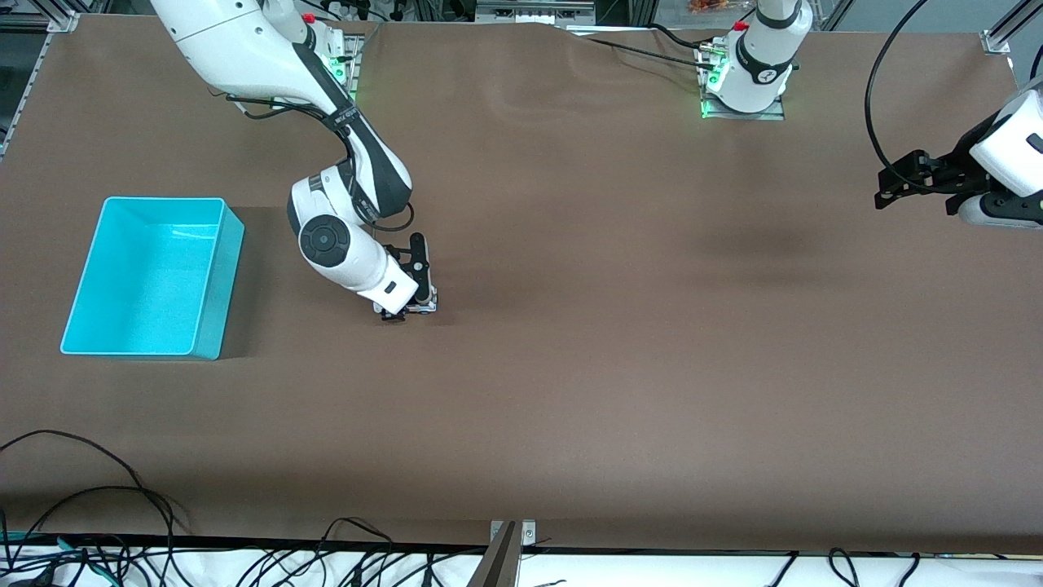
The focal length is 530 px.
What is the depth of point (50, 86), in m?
1.283
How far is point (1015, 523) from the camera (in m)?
0.975
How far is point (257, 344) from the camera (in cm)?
107.7
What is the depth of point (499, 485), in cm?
98.4
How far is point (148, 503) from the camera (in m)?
0.980
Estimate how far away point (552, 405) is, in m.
1.034
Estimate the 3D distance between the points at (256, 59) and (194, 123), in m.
0.754
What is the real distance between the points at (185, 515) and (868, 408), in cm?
129.9
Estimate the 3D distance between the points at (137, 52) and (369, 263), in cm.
105.7
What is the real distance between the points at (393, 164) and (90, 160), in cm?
92.5
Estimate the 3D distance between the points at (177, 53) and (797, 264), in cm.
153.2
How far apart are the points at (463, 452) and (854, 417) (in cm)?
75.5
